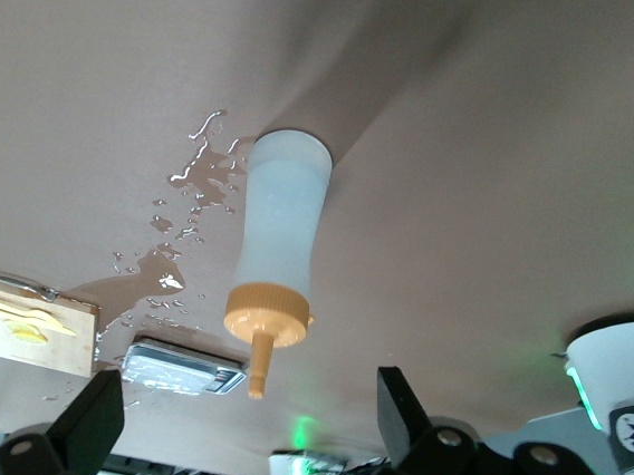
- How far past the fingertips, in the pointing direction, is the bottle?
- Roughly 13.3 centimetres
- Which way and how far, horizontally and vertically, to line the fingers up with the bottle?
- 1.2 centimetres to the right, then 3.0 centimetres up
